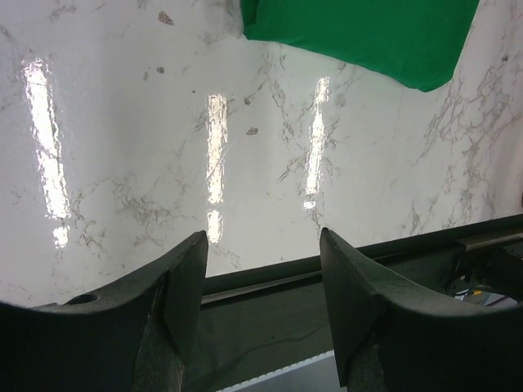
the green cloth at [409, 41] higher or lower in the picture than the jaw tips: higher
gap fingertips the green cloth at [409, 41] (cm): 25.2
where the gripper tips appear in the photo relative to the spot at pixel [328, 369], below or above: above
